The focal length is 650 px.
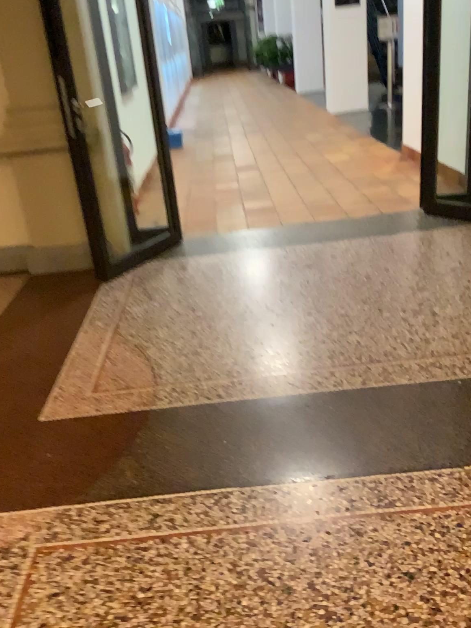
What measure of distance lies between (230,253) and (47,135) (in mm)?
1392

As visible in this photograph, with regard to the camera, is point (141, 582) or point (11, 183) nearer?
point (141, 582)

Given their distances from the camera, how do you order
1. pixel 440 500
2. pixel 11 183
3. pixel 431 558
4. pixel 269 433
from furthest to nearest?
pixel 11 183
pixel 269 433
pixel 440 500
pixel 431 558

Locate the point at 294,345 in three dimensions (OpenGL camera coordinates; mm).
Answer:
(264, -142, -2920)

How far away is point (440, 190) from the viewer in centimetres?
473

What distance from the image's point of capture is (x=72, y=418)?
8.22 feet

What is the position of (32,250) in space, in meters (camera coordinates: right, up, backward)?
(-1.39, 0.43, -4.40)

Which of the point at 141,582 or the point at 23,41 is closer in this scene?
the point at 141,582

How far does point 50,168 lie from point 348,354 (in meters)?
2.47

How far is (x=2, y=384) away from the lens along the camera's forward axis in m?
2.84

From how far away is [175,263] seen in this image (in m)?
4.15

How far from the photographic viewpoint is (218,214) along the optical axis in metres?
5.02

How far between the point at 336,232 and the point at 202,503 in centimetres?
279

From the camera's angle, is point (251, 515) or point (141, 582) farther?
point (251, 515)

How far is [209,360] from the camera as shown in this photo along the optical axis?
2.86 meters

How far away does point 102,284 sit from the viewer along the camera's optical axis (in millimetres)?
3932

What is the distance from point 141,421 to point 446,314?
154cm

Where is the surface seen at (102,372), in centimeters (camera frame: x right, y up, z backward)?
(-59, -26, -284)

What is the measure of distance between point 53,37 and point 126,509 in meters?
3.11

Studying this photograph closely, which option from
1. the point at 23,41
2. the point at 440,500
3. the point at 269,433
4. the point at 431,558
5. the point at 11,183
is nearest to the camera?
the point at 431,558

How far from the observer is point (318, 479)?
6.64ft

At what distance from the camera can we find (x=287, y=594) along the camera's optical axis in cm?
161

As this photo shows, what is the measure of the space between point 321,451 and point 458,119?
11.1ft
